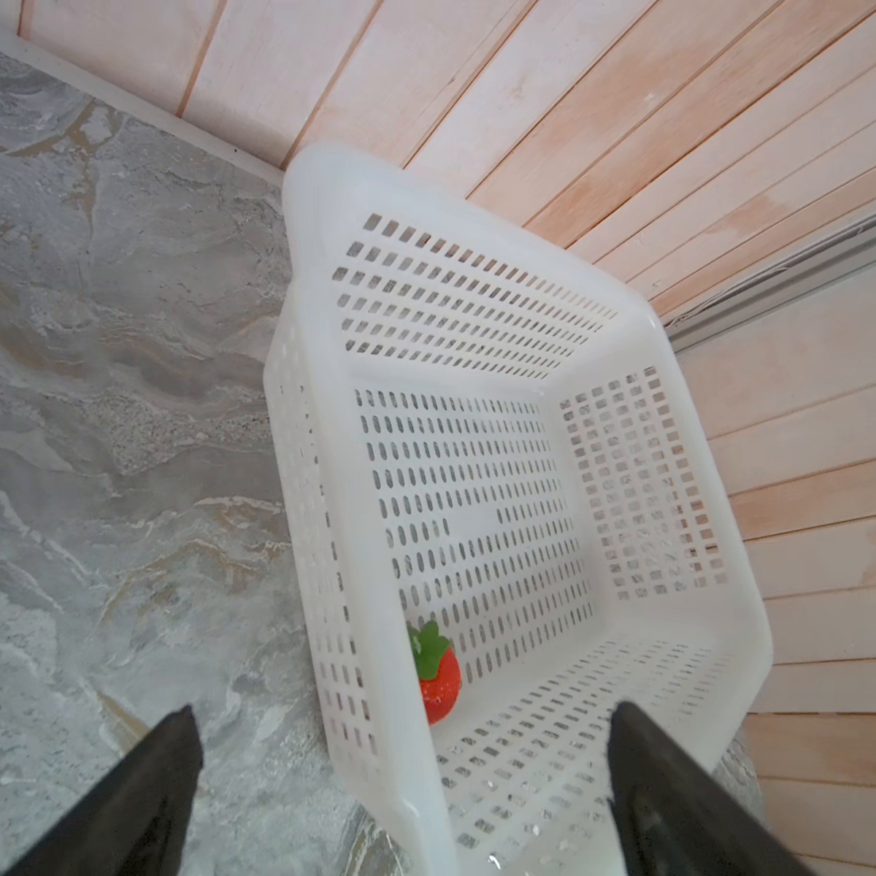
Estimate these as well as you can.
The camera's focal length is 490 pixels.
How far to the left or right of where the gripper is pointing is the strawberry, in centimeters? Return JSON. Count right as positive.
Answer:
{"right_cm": 2}
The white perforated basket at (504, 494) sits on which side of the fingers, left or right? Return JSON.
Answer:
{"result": "right"}
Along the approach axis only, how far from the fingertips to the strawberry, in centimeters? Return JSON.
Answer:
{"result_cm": 11}
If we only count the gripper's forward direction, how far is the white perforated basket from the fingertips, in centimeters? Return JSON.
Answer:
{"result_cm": 24}
